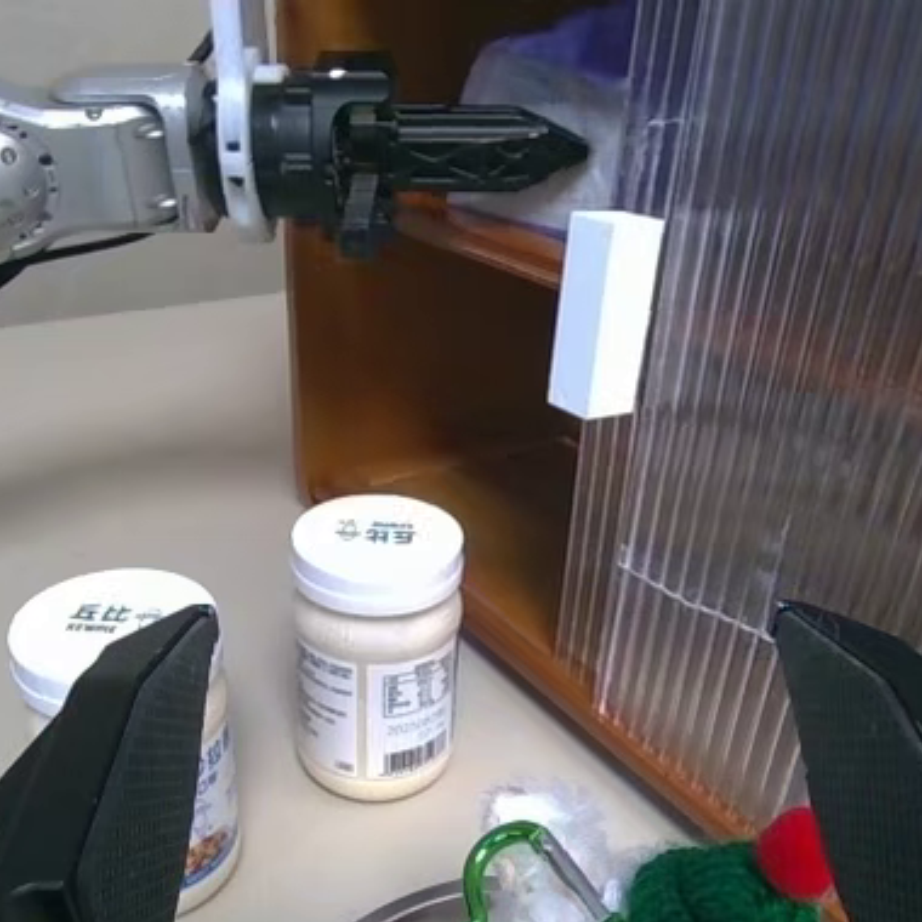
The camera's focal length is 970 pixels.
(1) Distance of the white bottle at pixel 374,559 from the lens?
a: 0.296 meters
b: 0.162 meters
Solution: a
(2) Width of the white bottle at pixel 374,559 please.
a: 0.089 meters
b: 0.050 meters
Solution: b
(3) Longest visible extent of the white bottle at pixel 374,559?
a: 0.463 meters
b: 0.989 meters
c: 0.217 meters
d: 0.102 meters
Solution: d
